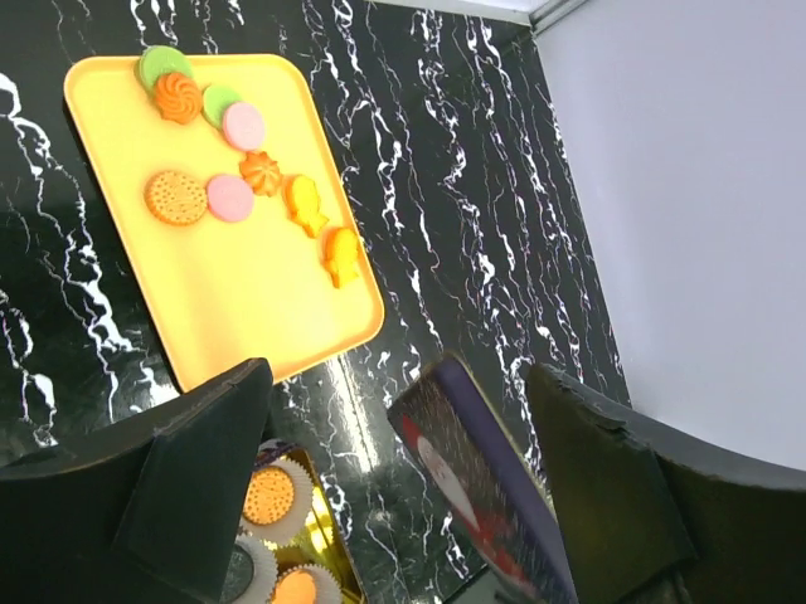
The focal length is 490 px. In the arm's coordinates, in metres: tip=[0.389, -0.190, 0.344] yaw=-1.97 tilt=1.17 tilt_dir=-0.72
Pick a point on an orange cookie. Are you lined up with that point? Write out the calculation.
Orange cookie: at (174, 194)
Spot straight below the gripper: (163, 386)
Error right in the image ≈ -0.011 m, after correcting for the viewing angle (in raw pixels, the point is right of the landing spot)
Error up in the image ≈ 0.163 m
Image right, in the arm's axes = (cos(yaw), sin(yaw)) = (cos(-1.97), sin(-1.97)) = (-0.389, -0.921)
Image up, in the arm's axes = (-sin(yaw), cos(yaw)) = (0.921, -0.389)
Move = error right × image right + error up × image up = -0.011 × (-0.389, -0.921) + 0.163 × (0.921, -0.389) = (0.154, -0.053) m
Target = tip + move = (0.389, -0.190) + (0.154, -0.053) = (0.543, -0.243) m
Length of the move = √(0.154² + (-0.053)²) = 0.163 m
Lined up (within 0.02 m)? 0.163 ≥ 0.02, so no
